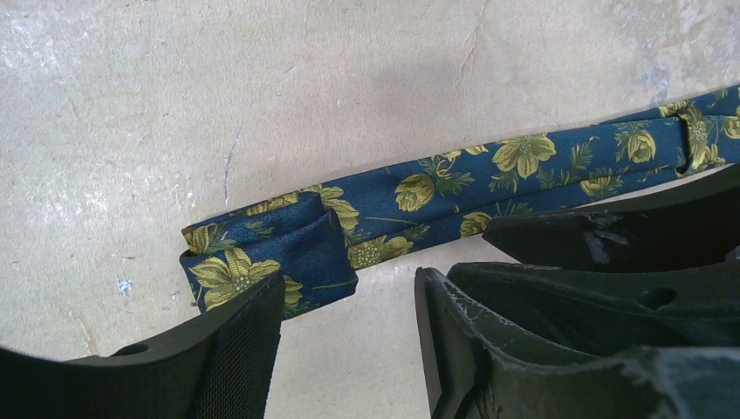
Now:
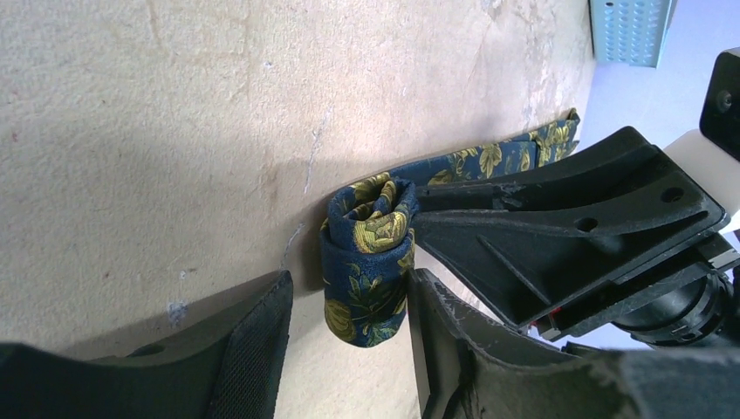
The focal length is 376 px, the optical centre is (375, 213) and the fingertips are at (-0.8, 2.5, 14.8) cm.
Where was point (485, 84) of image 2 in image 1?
[507, 65]
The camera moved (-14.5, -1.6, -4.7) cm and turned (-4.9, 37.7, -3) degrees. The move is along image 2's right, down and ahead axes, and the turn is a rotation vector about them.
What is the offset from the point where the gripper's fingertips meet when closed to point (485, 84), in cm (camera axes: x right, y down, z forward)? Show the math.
Match in image 1: (507, 65)
Lens distortion: small
Without the rotation = (507, 65) rotated by (4.9, -37.7, 3) degrees = (259, 28)
Parallax in x = 259 - 485 = -226 px
Pixels from centre = 259 - 375 = -116 px
Depth = (focal length * move right - pixels from centre * move ahead) / parallax = (376 * (-14.5) - (-116) * (-4.7)) / (-226) = (-5452 - 545.2) / (-226) = -5997.2 / (-226) = 26.5 cm
Right of the camera = (x - centre x) * depth / focal length = (485 - 375) * 26.5 / 376 = 7.8 cm
Down from the camera = (y - centre y) * depth / focal length = (84 - 213) * 26.5 / 376 = -9.1 cm
Offset = (right, down, depth) - fingertips = (7.8, -9.1, 26.5) - (-0.8, 2.5, 14.8) = (8.6, -11.6, 11.7) cm
Is that point where the fingertips would close? no
